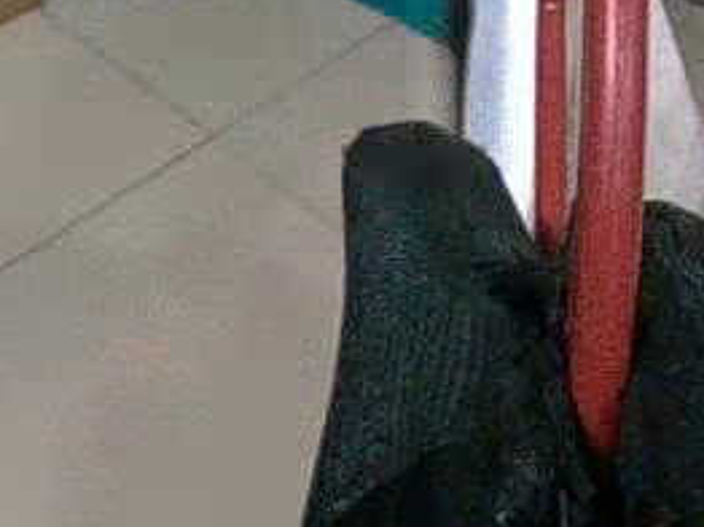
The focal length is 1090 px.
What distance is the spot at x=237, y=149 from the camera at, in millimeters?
1232
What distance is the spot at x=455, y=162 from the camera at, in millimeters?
87
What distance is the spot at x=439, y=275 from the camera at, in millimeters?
71
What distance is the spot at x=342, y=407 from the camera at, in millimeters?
67
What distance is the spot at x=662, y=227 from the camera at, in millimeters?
80
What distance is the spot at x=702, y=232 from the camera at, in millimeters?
80
